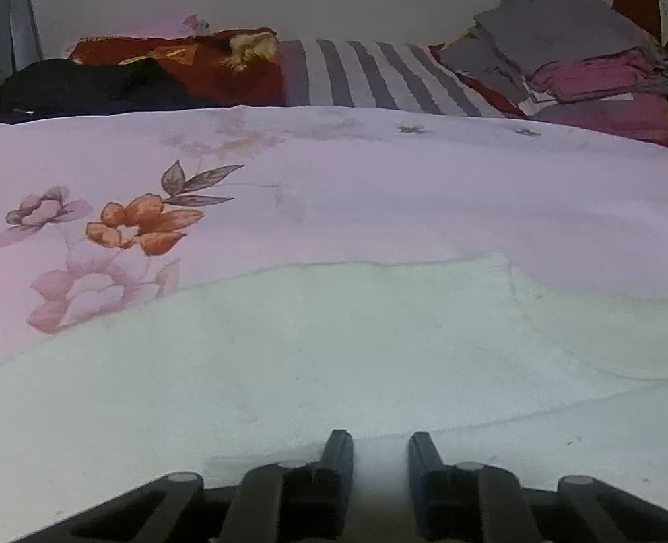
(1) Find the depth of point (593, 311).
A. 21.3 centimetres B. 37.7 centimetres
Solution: A. 21.3 centimetres
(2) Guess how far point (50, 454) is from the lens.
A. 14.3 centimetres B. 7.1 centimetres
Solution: A. 14.3 centimetres
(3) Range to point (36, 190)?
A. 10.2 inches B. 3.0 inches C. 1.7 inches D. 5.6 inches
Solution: A. 10.2 inches
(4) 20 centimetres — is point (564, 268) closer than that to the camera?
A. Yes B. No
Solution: B. No
